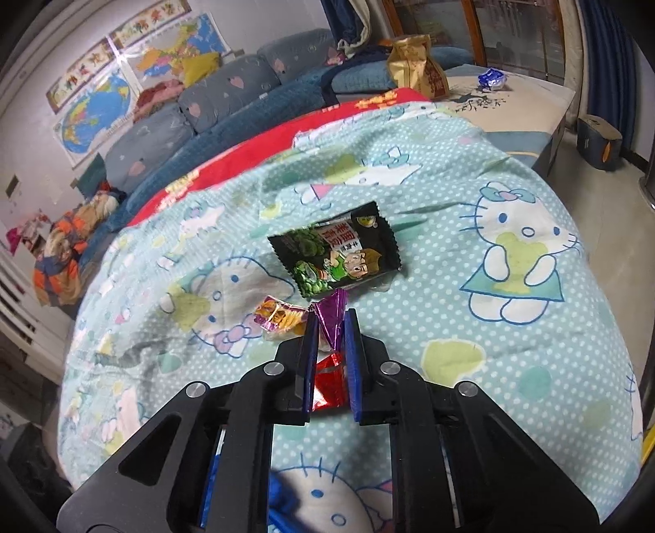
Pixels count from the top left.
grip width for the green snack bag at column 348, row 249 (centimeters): 4.4
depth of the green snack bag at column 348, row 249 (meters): 0.158
